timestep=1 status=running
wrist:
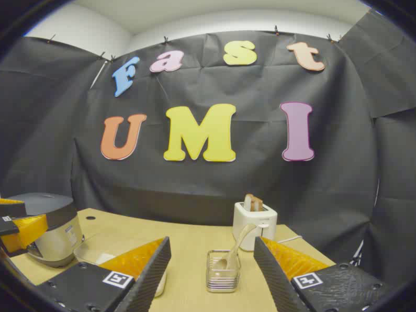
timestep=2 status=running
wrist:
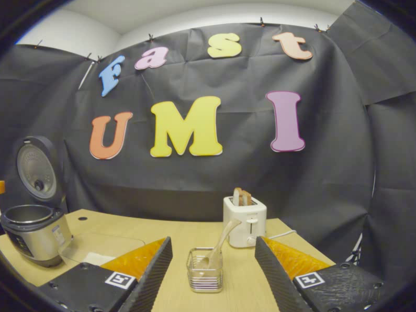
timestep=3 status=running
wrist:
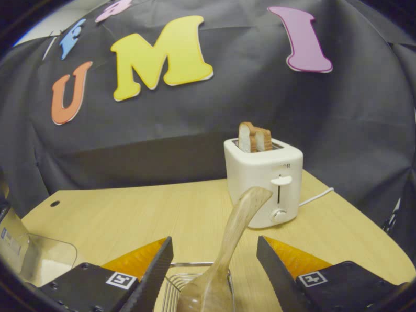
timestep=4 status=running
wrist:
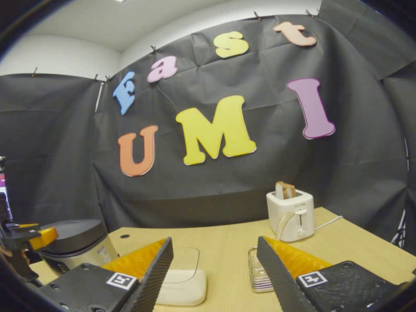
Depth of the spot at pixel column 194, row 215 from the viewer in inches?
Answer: Depth: 31.8 in.
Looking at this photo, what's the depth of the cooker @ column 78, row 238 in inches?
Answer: The depth is 10.7 in.
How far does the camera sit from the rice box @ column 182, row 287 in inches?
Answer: Roughly 10.5 in.
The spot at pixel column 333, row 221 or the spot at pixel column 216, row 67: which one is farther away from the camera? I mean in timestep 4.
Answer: It's the spot at pixel column 216, row 67.
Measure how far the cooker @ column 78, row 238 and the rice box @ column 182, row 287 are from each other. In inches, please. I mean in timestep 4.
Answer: Approximately 11.0 in.
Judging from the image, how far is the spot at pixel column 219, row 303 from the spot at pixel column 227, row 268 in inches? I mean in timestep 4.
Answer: Straight line: 6.2 in.
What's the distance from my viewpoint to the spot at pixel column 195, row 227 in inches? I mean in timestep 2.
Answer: 27.2 in, roughly.
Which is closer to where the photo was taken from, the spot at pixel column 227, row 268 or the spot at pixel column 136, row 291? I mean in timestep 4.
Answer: Looks like the spot at pixel column 136, row 291.
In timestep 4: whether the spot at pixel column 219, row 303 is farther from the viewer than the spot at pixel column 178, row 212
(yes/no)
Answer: No
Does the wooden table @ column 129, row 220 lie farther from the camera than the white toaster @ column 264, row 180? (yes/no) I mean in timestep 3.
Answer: Yes
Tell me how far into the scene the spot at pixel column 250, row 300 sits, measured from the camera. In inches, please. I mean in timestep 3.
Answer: It's 5.4 in away.
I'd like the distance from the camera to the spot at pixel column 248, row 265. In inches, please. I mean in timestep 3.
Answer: 8.3 in from the camera.
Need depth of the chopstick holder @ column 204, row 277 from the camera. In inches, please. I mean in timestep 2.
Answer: 9.7 in, roughly.
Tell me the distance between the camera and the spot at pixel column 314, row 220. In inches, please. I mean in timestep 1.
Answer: 25.6 in, roughly.
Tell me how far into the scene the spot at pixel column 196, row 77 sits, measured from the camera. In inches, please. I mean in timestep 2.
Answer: 32.3 in.
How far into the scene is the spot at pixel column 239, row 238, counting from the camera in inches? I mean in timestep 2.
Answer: Somewhere near 18.8 in.
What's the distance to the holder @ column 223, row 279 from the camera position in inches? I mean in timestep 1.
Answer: I'd say 10.2 in.
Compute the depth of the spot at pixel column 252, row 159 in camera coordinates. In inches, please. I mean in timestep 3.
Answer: Somewhere near 11.0 in.
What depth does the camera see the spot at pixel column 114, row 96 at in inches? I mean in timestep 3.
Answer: About 20.3 in.
